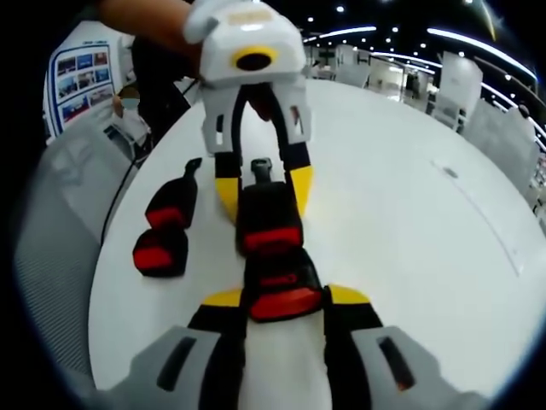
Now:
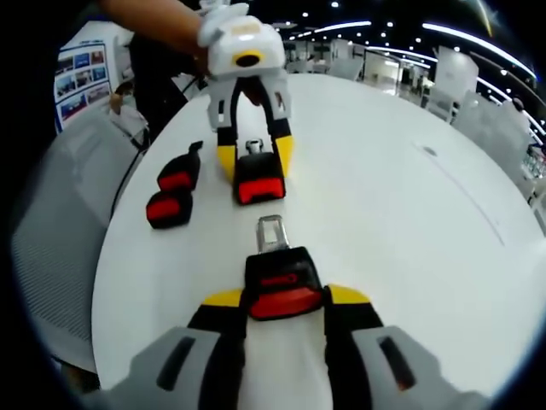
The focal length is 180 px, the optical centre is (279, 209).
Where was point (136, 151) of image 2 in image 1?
[129, 164]
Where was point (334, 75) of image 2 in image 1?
[341, 82]
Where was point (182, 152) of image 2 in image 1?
[178, 174]
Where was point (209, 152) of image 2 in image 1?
[208, 177]
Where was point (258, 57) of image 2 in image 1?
[269, 57]
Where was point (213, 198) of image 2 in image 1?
[213, 237]
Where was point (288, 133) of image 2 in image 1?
[307, 163]
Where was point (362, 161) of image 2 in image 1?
[386, 191]
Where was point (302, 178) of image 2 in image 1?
[320, 216]
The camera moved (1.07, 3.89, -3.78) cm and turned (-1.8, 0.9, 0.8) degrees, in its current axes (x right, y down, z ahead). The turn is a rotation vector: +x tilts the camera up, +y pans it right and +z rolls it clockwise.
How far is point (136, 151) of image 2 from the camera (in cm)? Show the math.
In image 1: (129, 164)
Lens distortion: too large to triangulate
Depth by eye: about 31.1 cm
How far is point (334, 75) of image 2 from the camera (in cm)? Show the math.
In image 1: (341, 82)
Lens distortion: too large to triangulate
Depth by eye: about 124.2 cm
